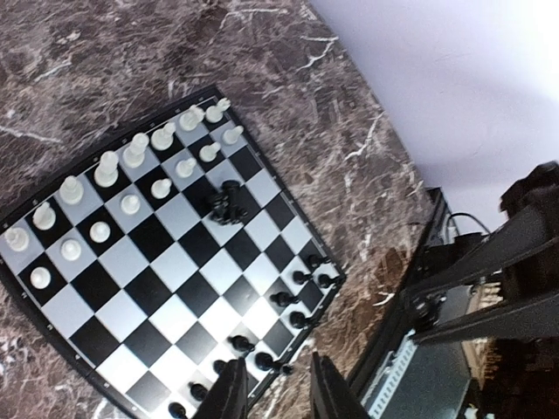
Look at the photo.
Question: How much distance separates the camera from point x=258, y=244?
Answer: 30.0cm from the camera.

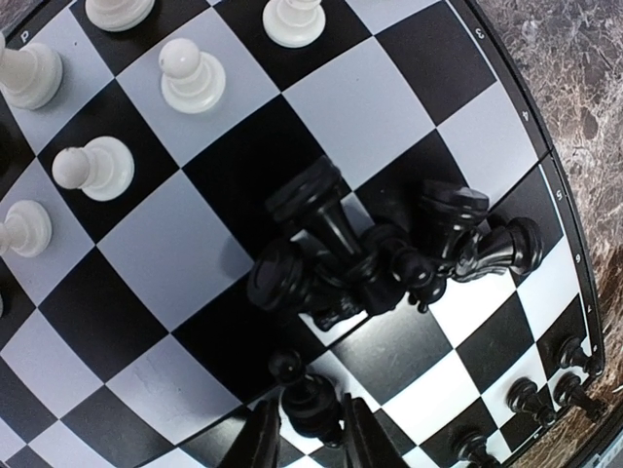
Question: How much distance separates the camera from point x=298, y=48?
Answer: 7.8cm from the camera.

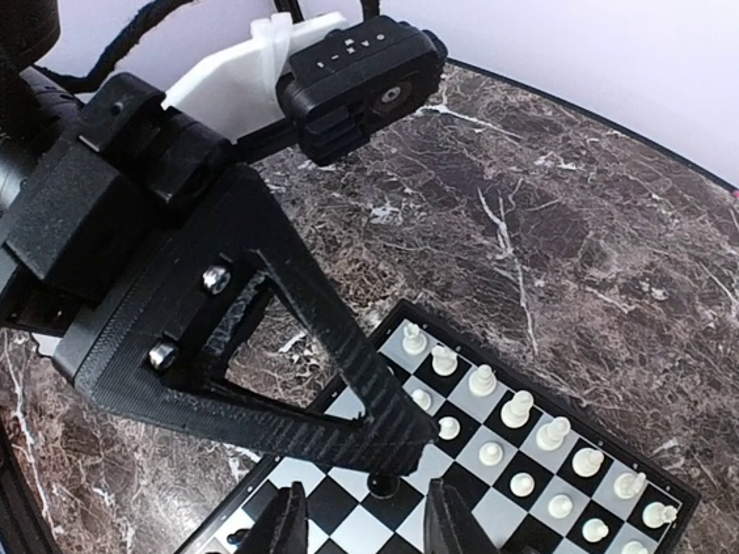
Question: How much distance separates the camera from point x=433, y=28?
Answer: 55.2cm from the camera.

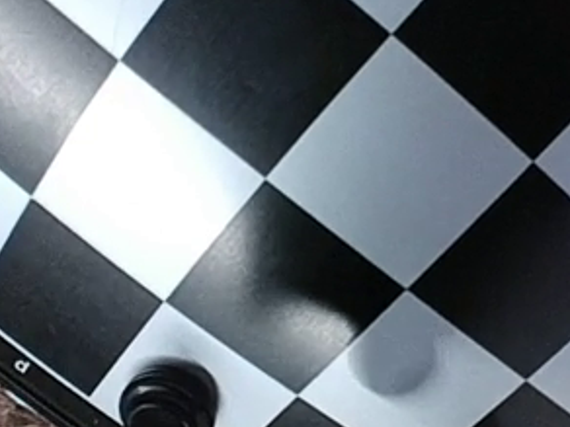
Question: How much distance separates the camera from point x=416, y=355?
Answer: 12.1cm from the camera.

